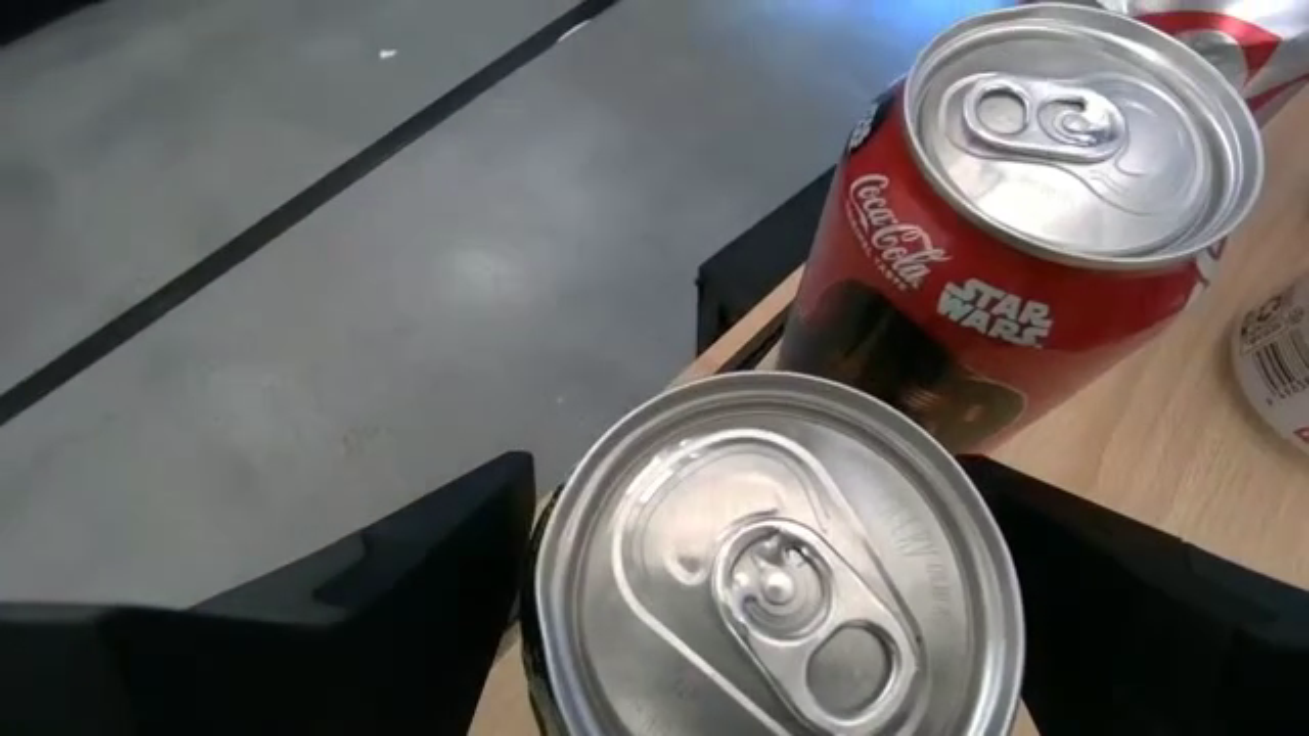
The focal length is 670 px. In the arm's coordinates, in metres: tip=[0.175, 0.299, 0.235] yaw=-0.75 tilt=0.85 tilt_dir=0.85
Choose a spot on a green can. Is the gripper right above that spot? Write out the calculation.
Green can: pixel (778, 553)
Spot straight below the gripper: (721, 490)
Gap right in the image ~ 0.004 m
Gap up in the image ~ -0.019 m
Image right, in the arm's axes = (cos(yaw), sin(yaw)) = (cos(-0.75), sin(-0.75)) = (0.732, -0.682)
Image up, in the arm's axes = (-sin(yaw), cos(yaw)) = (0.682, 0.732)
Move = gap right * image right + gap up * image up = 0.004 * (0.732, -0.682) + (-0.019) * (0.682, 0.732) = (-0.010, -0.017) m
Target = tip + move = (0.175, 0.299) + (-0.010, -0.017) = (0.165, 0.282) m
Length of the move = sqrt((-0.010)**2 + (-0.017)**2) = 0.01972 m
Lined up (within 0.02 m)? 0.01972 < 0.02, so yes
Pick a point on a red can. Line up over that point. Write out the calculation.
Red can: pixel (1005, 225)
Spot straight below the gripper: (721, 490)
Gap right in the image ~ 0.042 m
Gap up in the image ~ 0.030 m
Image right, in the arm's axes = (cos(yaw), sin(yaw)) = (cos(-0.75), sin(-0.75)) = (0.732, -0.682)
Image up, in the arm's axes = (-sin(yaw), cos(yaw)) = (0.682, 0.732)
Move = gap right * image right + gap up * image up = 0.042 * (0.732, -0.682) + 0.030 * (0.682, 0.732) = (0.051, -0.007) m
Target = tip + move = (0.175, 0.299) + (0.051, -0.007) = (0.226, 0.292) m
Length of the move = sqrt(0.051**2 + (-0.007)**2) = 0.051 m
Lined up before the move (within 0.02 m)? 0.051 >= 0.02, so no
